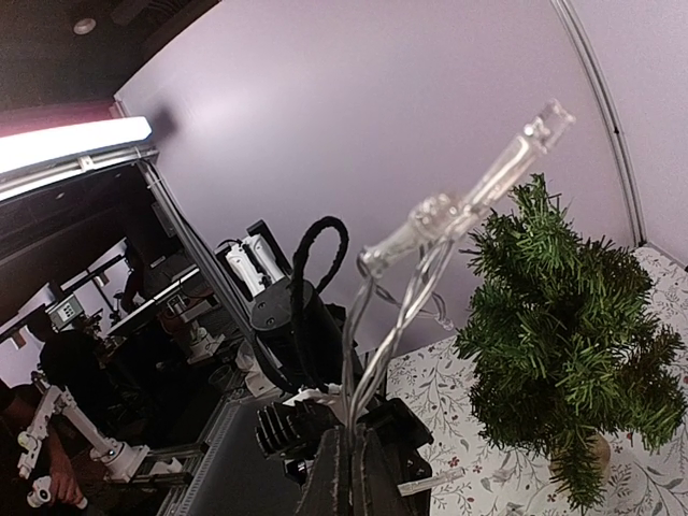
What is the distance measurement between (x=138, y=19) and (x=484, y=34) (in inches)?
116.34

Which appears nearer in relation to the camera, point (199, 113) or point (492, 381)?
point (492, 381)

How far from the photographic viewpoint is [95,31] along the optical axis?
184.5cm

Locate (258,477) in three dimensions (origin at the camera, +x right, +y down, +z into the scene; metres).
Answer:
(-0.189, 0.481, 0.680)

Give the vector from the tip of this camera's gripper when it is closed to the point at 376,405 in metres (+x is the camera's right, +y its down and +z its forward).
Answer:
(0.022, 0.061, 0.168)

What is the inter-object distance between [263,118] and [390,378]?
0.644m

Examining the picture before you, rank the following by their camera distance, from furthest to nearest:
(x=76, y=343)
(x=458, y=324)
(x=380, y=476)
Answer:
1. (x=76, y=343)
2. (x=458, y=324)
3. (x=380, y=476)

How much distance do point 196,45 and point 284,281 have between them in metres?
0.705

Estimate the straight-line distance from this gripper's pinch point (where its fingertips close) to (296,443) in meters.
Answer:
0.090

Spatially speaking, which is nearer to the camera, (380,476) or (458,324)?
(380,476)

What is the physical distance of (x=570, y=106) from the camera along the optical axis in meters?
0.652

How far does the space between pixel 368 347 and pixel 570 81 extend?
81.2cm

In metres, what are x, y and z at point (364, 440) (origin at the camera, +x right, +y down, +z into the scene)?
(0.005, 0.045, 0.082)

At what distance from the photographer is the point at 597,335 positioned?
0.747ft

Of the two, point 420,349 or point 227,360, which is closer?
point 420,349

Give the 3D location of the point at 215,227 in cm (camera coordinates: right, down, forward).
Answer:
(-32.0, -7.0, 86.4)

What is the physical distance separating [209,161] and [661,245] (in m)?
1.086

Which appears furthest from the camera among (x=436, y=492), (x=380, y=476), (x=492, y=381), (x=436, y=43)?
(x=436, y=43)

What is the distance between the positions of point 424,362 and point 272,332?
0.612 m

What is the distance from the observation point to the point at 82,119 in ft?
1.822

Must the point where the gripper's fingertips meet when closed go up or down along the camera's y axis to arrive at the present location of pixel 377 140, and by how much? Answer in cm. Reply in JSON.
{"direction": "up", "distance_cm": 29.4}

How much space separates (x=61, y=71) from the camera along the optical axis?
5.545ft

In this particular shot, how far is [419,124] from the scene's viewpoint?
717 mm

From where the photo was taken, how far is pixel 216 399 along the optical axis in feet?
3.634

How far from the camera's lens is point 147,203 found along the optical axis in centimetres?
94.6

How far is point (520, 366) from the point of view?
0.771 ft

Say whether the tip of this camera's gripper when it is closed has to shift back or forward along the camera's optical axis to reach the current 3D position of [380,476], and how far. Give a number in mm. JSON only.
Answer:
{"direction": "back", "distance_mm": 26}
